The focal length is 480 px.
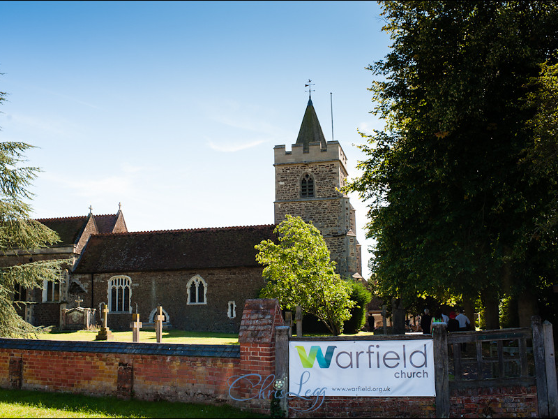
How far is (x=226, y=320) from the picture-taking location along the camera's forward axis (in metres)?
27.0

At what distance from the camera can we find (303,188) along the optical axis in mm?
32476

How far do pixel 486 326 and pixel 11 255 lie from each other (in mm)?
27184

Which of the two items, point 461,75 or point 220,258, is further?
point 220,258

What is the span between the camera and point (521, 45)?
527 inches

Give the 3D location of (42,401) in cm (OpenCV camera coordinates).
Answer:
(-435, 353, 875)

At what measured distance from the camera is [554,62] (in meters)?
14.3

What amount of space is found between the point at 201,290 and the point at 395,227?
1495 centimetres

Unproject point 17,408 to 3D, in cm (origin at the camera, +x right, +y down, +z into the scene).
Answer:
(-456, 347, 825)

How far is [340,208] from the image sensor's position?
30.9m

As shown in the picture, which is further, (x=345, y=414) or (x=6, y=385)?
(x=6, y=385)

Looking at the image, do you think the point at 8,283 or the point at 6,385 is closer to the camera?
the point at 6,385

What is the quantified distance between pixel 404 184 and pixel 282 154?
19015mm

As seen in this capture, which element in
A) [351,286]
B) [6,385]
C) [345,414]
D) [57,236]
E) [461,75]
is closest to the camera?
[345,414]

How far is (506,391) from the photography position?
24.8 feet

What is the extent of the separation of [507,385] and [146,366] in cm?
618

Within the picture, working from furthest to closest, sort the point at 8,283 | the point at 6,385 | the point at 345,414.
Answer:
the point at 8,283 → the point at 6,385 → the point at 345,414

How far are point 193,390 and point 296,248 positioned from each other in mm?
14336

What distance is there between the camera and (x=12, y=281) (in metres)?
16.4

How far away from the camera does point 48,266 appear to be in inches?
719

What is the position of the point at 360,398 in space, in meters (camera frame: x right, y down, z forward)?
(1.31, 3.01, 7.60)

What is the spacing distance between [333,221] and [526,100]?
1851 centimetres

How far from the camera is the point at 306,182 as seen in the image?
107 ft
